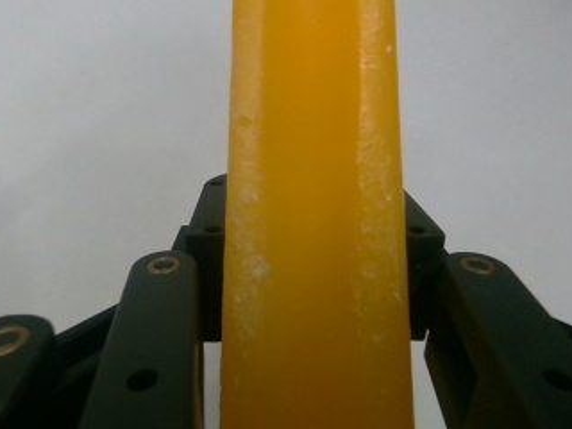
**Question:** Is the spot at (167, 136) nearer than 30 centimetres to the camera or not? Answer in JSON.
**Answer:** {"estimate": true}

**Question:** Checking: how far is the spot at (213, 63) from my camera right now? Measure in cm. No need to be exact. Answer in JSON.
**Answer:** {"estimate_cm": 21}

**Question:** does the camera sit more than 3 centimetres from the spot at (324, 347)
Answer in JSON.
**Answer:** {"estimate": true}

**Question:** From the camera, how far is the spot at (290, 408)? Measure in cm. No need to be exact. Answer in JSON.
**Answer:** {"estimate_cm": 6}

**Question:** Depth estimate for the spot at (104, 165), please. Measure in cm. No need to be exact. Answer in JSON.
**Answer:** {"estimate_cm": 19}

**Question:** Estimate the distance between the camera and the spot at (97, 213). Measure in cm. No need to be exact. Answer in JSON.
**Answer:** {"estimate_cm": 18}

